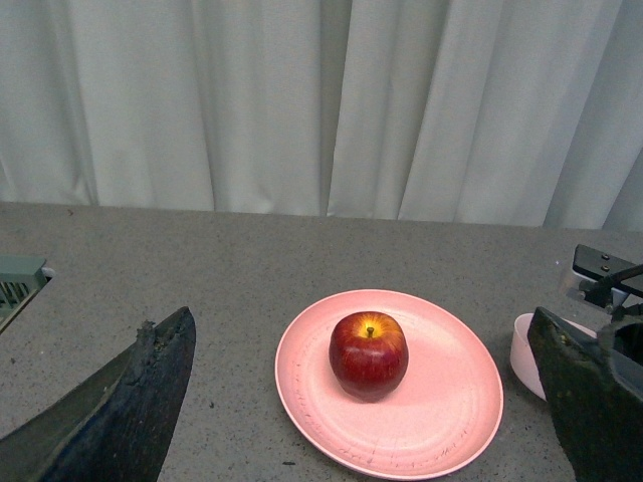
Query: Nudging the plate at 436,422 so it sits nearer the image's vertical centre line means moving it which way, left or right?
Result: left
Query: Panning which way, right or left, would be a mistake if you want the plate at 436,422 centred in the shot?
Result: left
